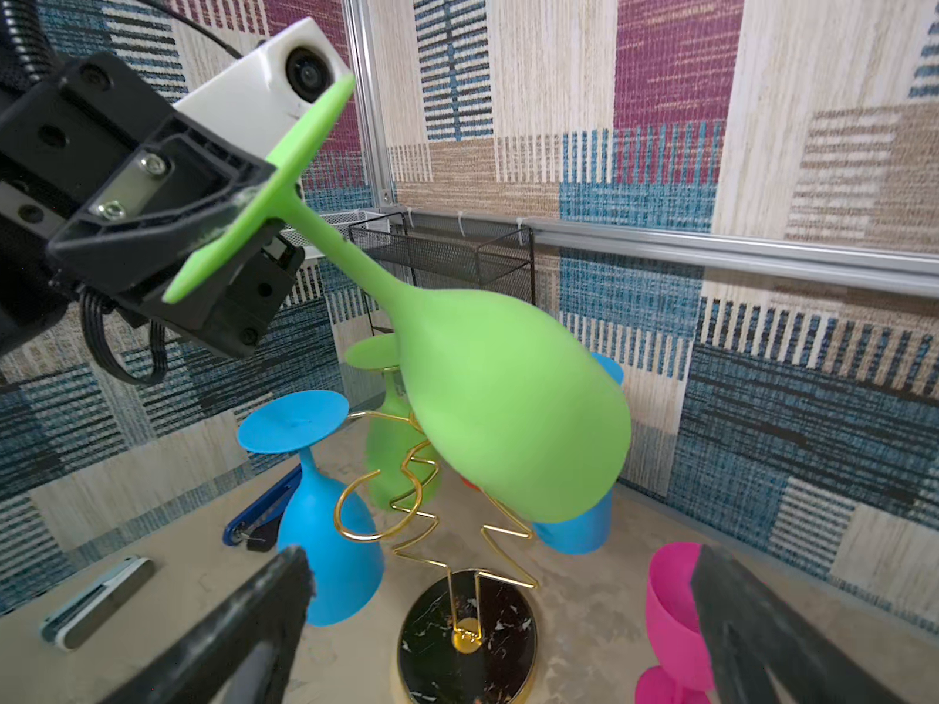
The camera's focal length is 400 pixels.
Query: To make the pink goblet at pixel <685, 668> bump the stem at pixel <349, 257> by a sideways shove, should the shove go rightward or leftward, as the camera sees it?
Result: leftward
Query: If the two objects were actually the same size, which would look smaller in the image, the pink goblet at pixel <685, 668> or the stem at pixel <349, 257>?
Result: the pink goblet
Query: Suppose the stem at pixel <349, 257> gets carried past the pink goblet at pixel <685, 668> to its far side. Would it go right or left across the image?
Result: right
Query: To touch the stem at pixel <349, 257>, would the camera have to travel farther than the pink goblet at pixel <685, 668> is from it?
Result: no
Query: Sweeping a ruler's edge bottom-to-top across the picture, which object does it meet first, the pink goblet at pixel <685, 668> or the stem at pixel <349, 257>?
Result: the pink goblet
